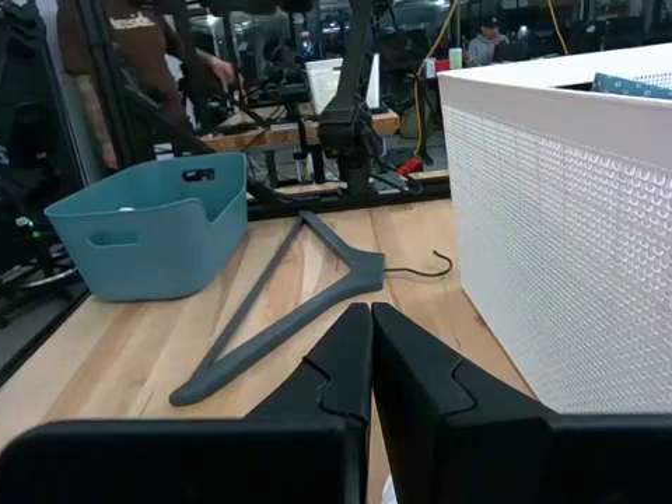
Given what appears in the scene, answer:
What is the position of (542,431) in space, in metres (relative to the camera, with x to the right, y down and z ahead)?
(0.018, 0.015, 0.039)

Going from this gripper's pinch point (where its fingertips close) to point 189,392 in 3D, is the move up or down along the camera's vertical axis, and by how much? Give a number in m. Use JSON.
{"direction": "down", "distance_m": 0.097}

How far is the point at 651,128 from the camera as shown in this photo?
15.6 centimetres

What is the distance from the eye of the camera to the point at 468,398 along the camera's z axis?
6.4 centimetres

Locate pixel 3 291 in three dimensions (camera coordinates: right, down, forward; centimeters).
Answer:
(-209.1, 25.1, 283.2)

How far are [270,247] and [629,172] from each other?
0.53 meters

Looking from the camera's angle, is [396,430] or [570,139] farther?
[570,139]

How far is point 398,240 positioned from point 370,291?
14.3 centimetres

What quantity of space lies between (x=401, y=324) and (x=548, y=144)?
0.607 ft

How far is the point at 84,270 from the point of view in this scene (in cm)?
53.2

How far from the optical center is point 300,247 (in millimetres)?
651

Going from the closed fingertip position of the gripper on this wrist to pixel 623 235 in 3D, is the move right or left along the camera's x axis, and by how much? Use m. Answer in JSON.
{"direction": "right", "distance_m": 0.110}

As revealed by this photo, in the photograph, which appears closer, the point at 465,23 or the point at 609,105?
the point at 609,105

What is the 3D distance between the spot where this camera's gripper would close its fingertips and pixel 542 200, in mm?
186

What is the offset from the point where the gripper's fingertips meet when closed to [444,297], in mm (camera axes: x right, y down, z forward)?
(104, 29, 370)

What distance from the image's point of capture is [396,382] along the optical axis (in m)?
0.08

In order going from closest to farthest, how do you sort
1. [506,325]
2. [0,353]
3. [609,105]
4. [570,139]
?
[609,105], [570,139], [506,325], [0,353]

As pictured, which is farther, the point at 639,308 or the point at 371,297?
the point at 371,297

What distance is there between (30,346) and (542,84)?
1.945 ft

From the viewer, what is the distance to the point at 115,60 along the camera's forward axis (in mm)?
704

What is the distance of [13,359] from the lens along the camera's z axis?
46.4cm

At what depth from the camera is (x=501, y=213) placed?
32.6 cm

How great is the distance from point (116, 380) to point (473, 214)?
1.160 ft

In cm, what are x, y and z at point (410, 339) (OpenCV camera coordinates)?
(1.4, 1.6, 8.4)

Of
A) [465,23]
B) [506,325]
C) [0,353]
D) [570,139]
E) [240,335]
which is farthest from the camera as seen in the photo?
[465,23]

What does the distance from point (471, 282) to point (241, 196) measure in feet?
1.22

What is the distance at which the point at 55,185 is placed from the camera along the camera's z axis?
2.53 meters
